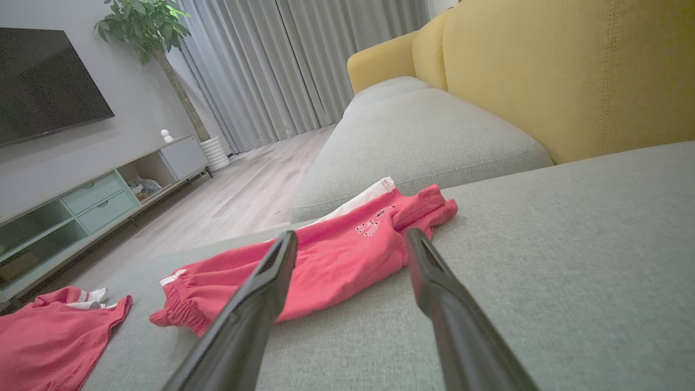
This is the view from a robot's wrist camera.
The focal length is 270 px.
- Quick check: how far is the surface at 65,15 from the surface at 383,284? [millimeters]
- Approximately 3437mm
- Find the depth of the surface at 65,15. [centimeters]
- Approximately 203.5cm
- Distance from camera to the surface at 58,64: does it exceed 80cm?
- Yes
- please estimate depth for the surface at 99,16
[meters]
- Approximately 2.323m
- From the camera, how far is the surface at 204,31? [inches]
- Approximately 124.7in
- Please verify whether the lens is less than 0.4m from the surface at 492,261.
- Yes
